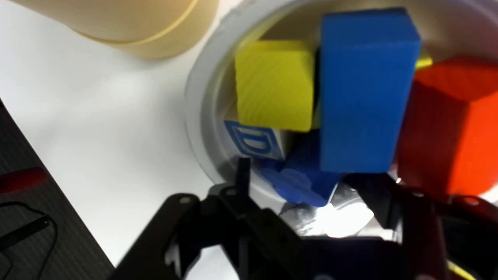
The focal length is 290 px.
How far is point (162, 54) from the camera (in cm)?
18.6
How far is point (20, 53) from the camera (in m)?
0.204
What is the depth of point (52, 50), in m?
0.204
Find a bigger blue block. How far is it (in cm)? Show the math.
Location: (365, 97)
Opposite edges: (320, 90), (409, 90)
Span in the image = 409 - 320 = 89 px
Physical span ~ 3.0 cm
Distance from the camera = focal length * physical span / span in the image = 290 * 3.0 / 89 = 9.8 cm
